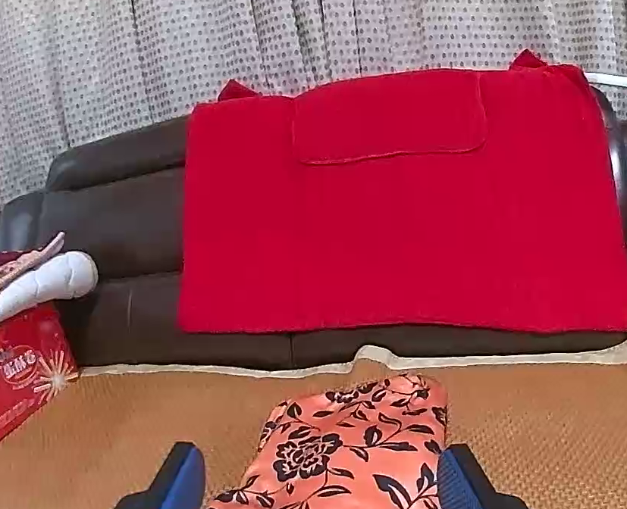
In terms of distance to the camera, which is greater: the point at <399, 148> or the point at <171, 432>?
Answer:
point at <399, 148>
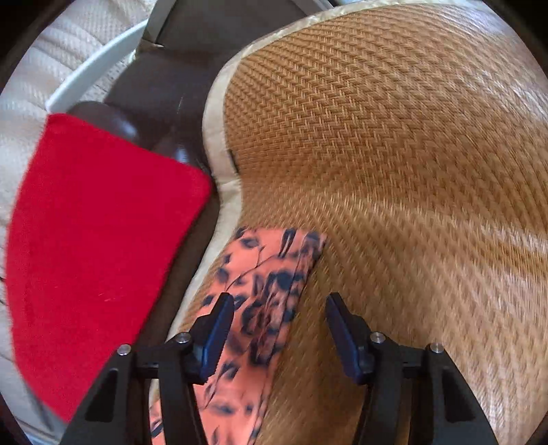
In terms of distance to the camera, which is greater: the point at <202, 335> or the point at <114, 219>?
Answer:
point at <114, 219>
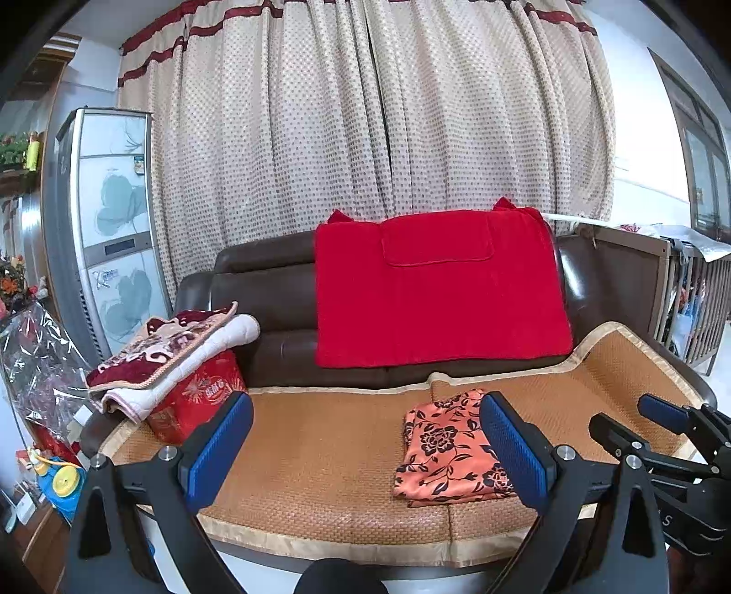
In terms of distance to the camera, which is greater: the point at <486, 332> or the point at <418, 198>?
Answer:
point at <418, 198>
